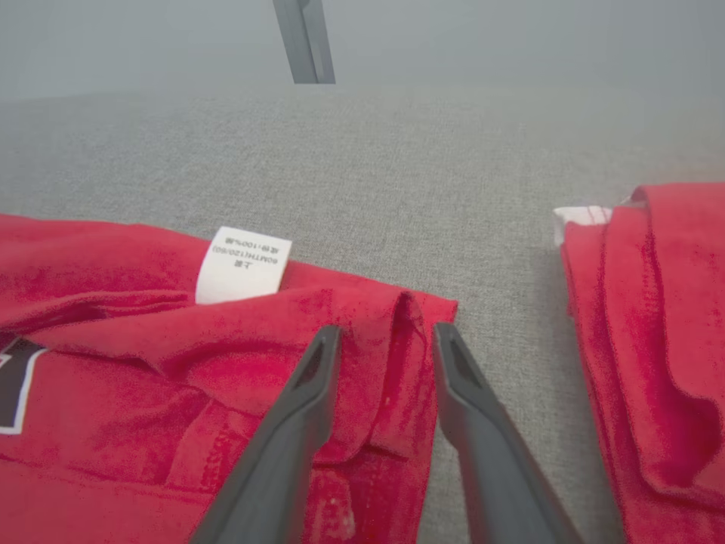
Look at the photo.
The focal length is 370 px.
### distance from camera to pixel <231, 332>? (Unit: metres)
Close to 0.121 m.

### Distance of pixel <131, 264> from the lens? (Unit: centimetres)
The depth is 14.9 cm.

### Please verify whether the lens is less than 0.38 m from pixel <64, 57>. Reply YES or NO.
NO

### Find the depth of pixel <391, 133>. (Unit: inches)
10.2 in or so.

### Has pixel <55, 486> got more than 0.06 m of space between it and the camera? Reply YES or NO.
YES

